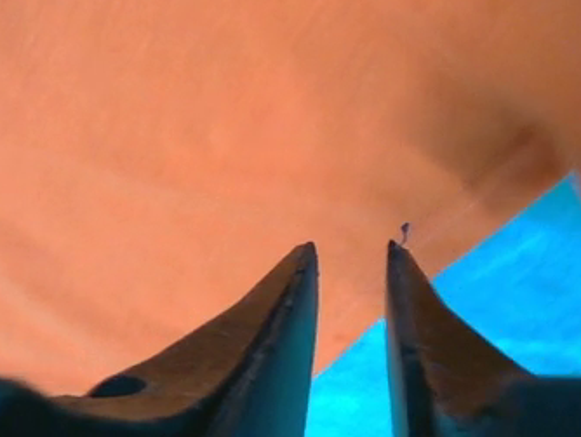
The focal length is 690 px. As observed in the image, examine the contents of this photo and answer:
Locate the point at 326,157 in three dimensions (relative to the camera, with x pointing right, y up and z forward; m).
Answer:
(0.010, 0.017, 0.192)

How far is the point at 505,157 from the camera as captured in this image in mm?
185

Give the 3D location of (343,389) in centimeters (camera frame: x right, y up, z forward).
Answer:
(2.1, -6.5, 26.7)

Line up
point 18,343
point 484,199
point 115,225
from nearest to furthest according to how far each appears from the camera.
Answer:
point 484,199
point 115,225
point 18,343

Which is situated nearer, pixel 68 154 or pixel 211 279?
pixel 68 154

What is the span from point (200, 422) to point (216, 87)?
0.13 m

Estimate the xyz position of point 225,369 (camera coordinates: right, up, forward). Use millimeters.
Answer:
(-8, -18, 84)

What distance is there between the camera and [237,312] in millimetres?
107

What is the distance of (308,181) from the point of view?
0.651ft

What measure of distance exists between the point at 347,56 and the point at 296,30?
0.56 inches

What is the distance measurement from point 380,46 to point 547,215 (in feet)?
0.25

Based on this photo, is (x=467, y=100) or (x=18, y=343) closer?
(x=467, y=100)

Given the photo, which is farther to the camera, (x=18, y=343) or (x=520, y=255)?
(x=18, y=343)

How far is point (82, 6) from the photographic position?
0.552ft

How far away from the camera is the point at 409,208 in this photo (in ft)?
0.66

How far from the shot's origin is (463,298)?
0.23m

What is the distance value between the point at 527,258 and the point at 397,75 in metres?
0.08

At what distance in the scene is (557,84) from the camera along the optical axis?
0.548ft

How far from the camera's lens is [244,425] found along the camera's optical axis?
0.08 meters

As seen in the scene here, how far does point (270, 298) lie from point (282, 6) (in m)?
0.08

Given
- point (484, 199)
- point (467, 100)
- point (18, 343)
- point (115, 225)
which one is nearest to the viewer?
point (467, 100)

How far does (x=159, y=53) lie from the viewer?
0.17 m

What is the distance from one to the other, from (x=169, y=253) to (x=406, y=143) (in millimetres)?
86
